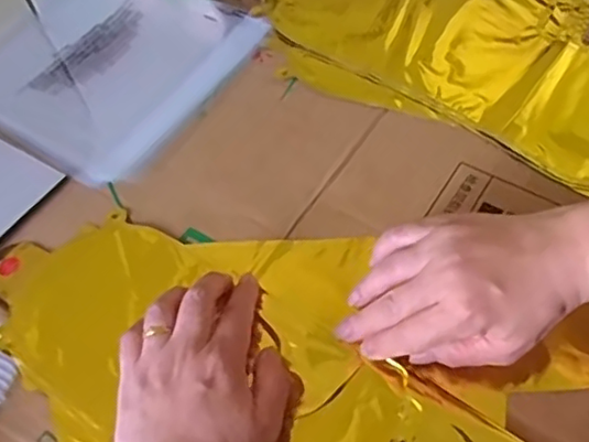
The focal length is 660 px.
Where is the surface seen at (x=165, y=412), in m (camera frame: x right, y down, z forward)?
(-0.068, 0.102, 0.365)

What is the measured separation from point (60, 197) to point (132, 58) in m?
0.154

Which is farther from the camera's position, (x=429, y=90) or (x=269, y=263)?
(x=429, y=90)

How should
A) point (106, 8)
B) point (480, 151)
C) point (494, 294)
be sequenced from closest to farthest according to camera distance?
point (494, 294) → point (480, 151) → point (106, 8)

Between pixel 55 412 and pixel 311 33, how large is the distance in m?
0.356

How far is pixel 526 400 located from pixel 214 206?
251mm

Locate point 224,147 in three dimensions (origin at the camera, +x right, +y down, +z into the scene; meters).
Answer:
(-0.055, -0.058, 0.523)

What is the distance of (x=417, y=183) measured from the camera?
48.0cm

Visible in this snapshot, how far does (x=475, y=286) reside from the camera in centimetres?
35.1

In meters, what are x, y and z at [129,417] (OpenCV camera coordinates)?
(-0.091, 0.108, 0.378)

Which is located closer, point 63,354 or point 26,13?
point 63,354

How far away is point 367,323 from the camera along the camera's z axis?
395 mm

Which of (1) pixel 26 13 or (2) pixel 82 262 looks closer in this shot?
(2) pixel 82 262

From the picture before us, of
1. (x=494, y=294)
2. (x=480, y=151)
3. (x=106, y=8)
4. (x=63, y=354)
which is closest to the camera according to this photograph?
(x=494, y=294)

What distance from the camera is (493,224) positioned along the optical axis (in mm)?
372

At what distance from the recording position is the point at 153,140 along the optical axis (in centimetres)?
53.5

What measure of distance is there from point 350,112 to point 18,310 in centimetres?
27.7

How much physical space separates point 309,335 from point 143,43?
326mm

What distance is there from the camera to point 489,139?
0.487 m

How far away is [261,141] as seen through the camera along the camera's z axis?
0.519 meters

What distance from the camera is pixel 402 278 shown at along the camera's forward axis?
1.250 ft

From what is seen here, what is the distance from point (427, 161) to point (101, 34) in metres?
0.326

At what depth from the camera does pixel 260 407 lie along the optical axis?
0.371m
